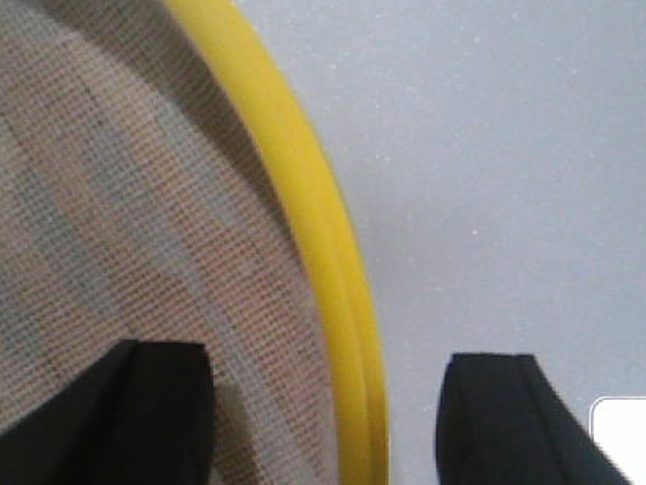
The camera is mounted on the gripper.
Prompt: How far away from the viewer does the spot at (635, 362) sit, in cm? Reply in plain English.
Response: The spot at (635, 362) has a depth from the camera of 17.3 cm.

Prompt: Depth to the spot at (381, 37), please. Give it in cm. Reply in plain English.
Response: The distance from the camera to the spot at (381, 37) is 17.1 cm.

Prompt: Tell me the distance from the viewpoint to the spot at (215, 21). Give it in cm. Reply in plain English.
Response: In this image, the depth of the spot at (215, 21) is roughly 10.6 cm.

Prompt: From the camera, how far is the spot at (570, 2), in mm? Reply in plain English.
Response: The spot at (570, 2) appears at a camera distance of 169 mm.

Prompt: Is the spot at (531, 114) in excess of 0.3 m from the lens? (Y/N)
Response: N

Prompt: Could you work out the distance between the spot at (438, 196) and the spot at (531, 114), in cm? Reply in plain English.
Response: The actual distance between the spot at (438, 196) and the spot at (531, 114) is close to 2.7 cm.

